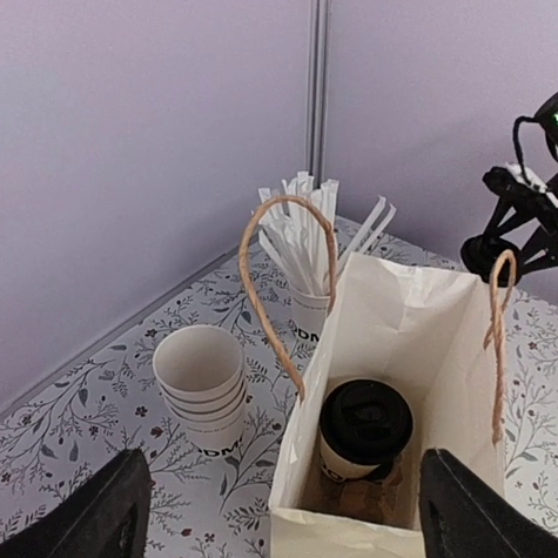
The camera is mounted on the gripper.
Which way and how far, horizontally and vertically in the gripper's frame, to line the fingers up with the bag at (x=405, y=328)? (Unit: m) Right 0.106m, down 0.103m
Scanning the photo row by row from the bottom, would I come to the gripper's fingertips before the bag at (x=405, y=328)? Yes
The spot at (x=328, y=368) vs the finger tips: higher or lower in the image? Higher
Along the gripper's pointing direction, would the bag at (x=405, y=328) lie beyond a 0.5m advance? No
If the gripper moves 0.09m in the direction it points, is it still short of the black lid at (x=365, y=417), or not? Yes
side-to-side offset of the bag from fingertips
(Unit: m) Right 0.106m
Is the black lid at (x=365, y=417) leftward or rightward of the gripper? Right
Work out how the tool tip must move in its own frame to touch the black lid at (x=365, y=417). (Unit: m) Right 0.074m, down 0.180m, forward 0.189m
